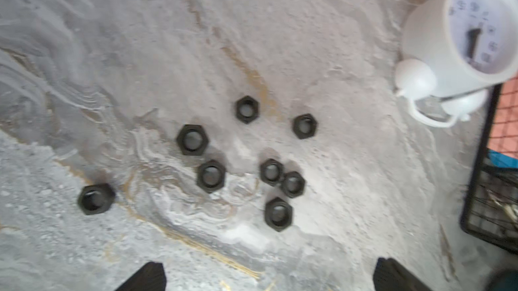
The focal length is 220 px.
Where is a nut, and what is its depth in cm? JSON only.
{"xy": [192, 139], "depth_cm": 16.3}
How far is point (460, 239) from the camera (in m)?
0.208
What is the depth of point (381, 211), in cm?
19.4
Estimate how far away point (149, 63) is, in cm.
16.3
